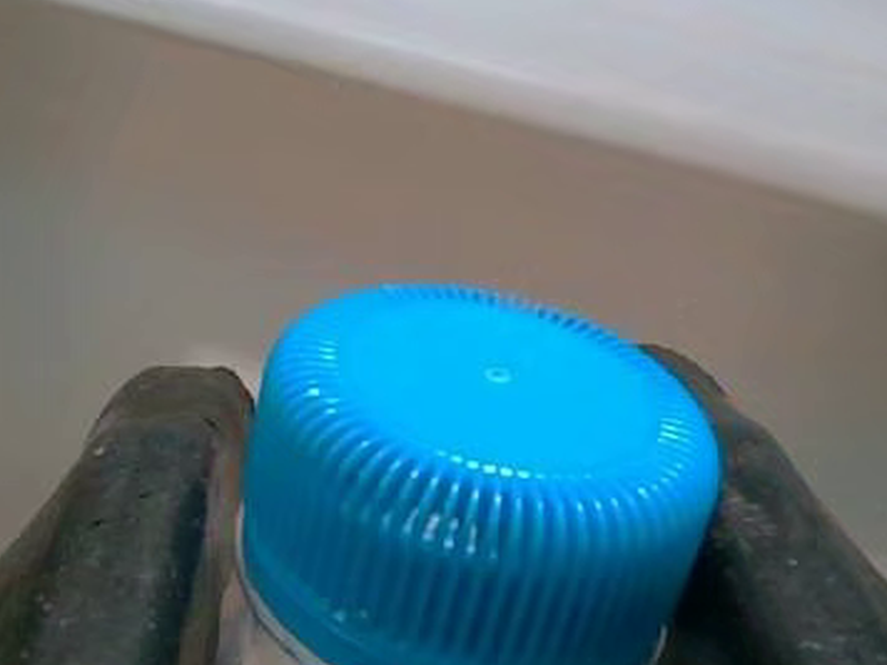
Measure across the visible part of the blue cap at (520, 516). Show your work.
Real size ≈ 3.0 cm
Edges: (251, 445), (691, 562)
Apparent size = √((691 - 251)² + (562 - 445)²) = 455 px
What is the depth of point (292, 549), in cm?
6.5
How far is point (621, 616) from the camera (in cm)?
6.3
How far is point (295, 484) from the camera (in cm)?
6.5
